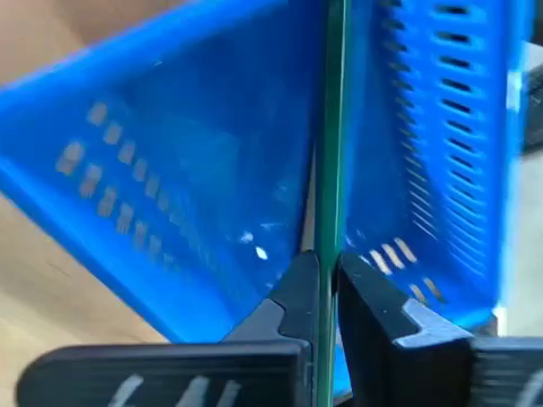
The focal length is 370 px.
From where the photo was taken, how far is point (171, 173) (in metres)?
0.140

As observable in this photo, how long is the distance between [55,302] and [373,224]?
147 millimetres

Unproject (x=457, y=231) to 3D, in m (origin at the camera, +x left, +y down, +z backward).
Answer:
(-0.076, 0.011, -0.144)

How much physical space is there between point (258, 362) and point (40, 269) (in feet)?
0.489

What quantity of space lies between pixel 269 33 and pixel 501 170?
86 mm

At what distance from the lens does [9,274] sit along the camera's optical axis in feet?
0.491

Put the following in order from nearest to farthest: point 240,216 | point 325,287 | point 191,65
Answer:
point 325,287 → point 191,65 → point 240,216

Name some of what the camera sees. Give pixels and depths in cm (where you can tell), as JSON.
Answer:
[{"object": "blue bin", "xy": [209, 170], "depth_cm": 14.4}, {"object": "thin green stick", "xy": [327, 135]}]

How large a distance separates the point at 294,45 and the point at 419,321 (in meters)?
0.098

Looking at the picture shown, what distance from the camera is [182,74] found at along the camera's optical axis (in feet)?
0.396

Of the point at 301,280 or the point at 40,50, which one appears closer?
the point at 301,280

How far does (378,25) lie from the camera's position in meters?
0.120

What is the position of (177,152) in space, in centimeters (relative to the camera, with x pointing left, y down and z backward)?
(3.4, -1.9, -13.6)

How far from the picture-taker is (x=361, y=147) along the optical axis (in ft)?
0.487

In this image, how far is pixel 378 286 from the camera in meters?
0.078

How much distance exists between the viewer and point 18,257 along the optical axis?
0.481ft

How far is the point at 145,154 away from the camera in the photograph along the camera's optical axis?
0.133 metres

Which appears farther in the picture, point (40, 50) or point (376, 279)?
point (40, 50)
